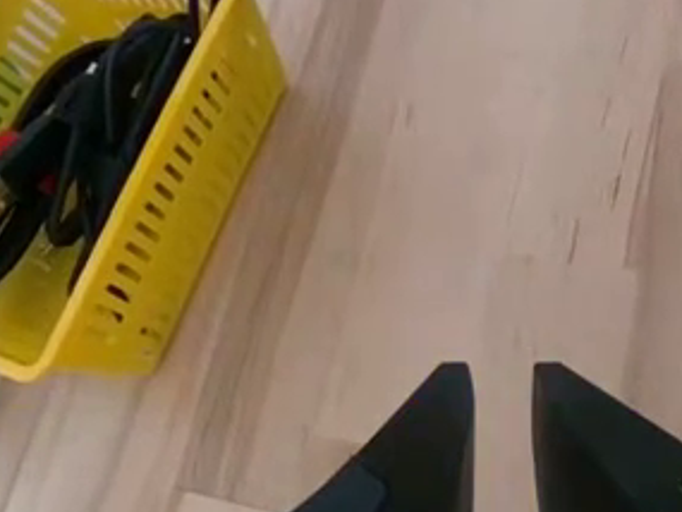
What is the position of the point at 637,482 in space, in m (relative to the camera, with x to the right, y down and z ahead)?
(0.027, 0.020, 0.067)

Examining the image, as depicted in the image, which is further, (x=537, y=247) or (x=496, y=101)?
(x=496, y=101)

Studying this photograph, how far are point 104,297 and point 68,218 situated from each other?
0.059m

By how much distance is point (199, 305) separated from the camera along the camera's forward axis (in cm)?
28.6

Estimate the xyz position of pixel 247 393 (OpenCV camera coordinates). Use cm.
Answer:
(-3.0, 4.6, 26.4)

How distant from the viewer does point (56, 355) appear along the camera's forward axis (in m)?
0.229

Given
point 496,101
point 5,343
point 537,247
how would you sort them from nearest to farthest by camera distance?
point 537,247
point 496,101
point 5,343

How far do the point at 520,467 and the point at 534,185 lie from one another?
0.296ft

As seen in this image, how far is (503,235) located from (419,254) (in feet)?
0.094

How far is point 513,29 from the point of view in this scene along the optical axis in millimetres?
275

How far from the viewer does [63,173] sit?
11.06 inches

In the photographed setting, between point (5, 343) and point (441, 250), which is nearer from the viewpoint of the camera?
point (441, 250)

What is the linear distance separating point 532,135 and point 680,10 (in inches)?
2.57

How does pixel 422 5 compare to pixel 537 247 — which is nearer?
pixel 537 247

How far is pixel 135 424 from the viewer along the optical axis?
0.911 feet

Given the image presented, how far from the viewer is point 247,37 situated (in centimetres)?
27.3

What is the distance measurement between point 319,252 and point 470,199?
56mm

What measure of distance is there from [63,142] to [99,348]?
81 millimetres

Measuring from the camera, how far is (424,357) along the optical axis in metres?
0.241

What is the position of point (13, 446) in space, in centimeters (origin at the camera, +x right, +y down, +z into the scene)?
(-11.8, 7.0, 29.7)

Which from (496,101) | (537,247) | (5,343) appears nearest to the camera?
(537,247)

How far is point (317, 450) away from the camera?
0.803 feet

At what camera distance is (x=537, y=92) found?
0.856 feet
